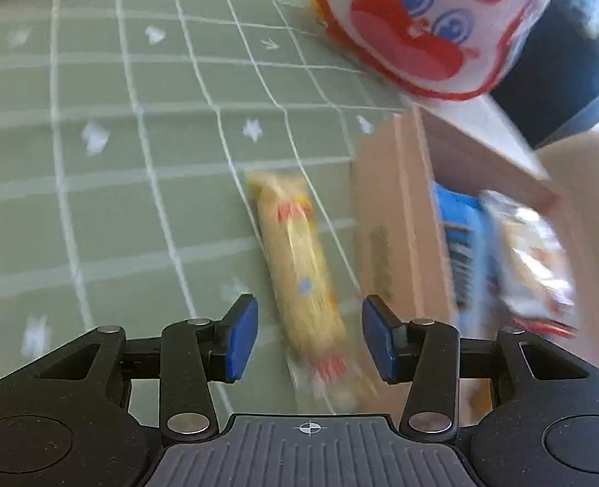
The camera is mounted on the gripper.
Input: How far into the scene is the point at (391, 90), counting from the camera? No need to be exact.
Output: 36 centimeters
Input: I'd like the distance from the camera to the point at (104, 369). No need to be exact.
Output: 8 centimeters
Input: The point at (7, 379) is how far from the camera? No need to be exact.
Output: 7 centimeters
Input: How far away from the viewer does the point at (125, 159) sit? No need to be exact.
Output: 20 centimeters
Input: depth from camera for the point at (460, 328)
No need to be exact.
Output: 22 centimeters
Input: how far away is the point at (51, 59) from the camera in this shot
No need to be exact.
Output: 20 centimeters
